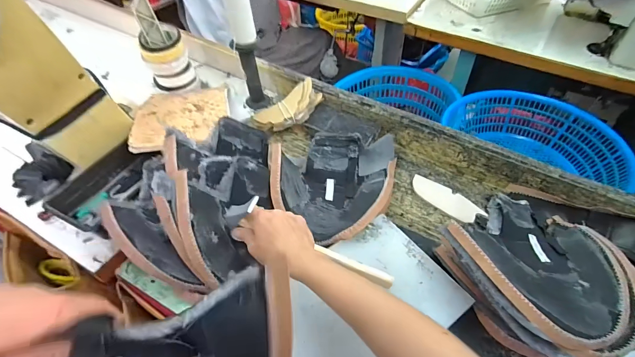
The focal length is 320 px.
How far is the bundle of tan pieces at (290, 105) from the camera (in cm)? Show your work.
Opposite edges: (261, 129), (318, 91)
Physical span ≈ 15.4 cm
Span in the image = √((318 - 261)² + (129 - 91)²) = 69 px
Distance from the camera = focal length · physical span / span in the image = 320 · 15.4 / 69 = 71.4 cm
